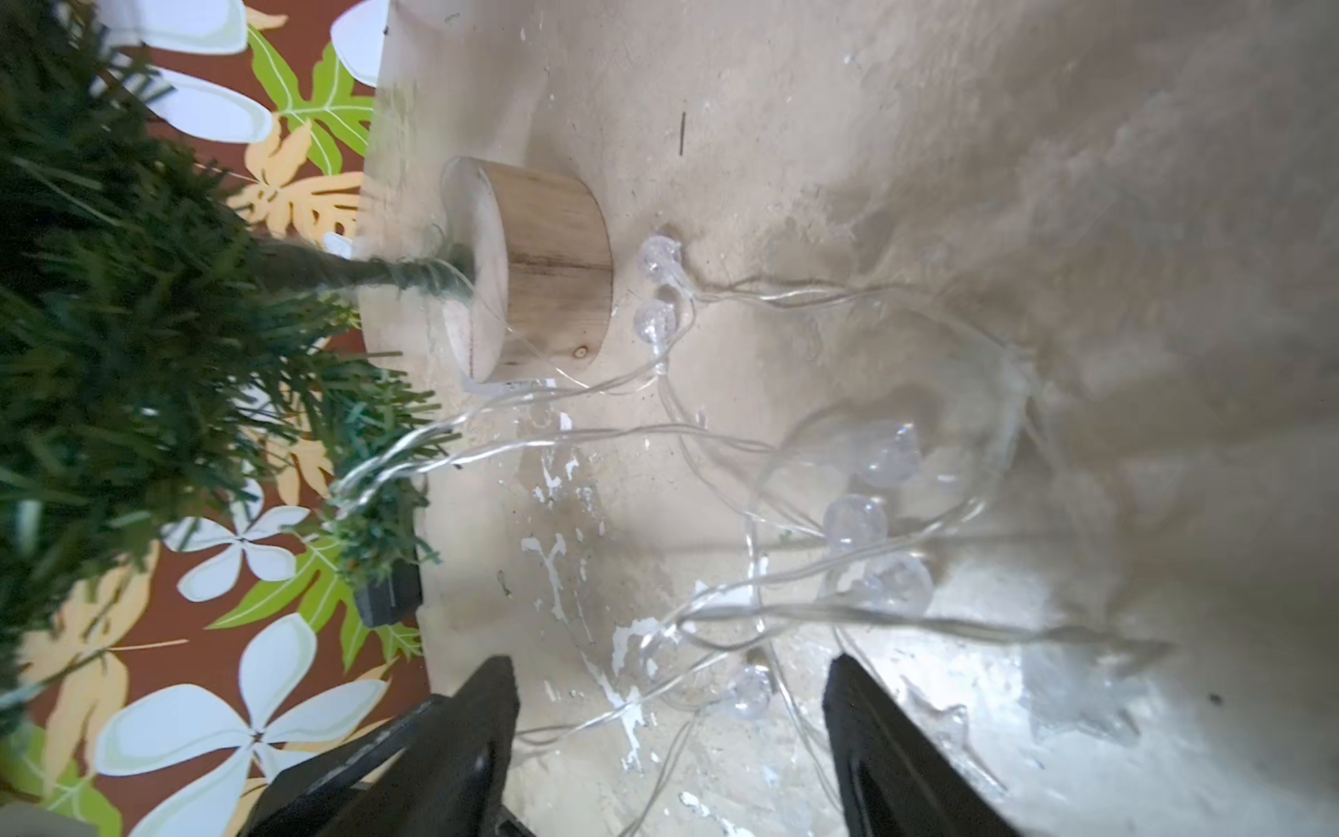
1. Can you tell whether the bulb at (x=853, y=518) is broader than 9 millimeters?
Yes
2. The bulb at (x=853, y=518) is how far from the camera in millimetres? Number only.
141
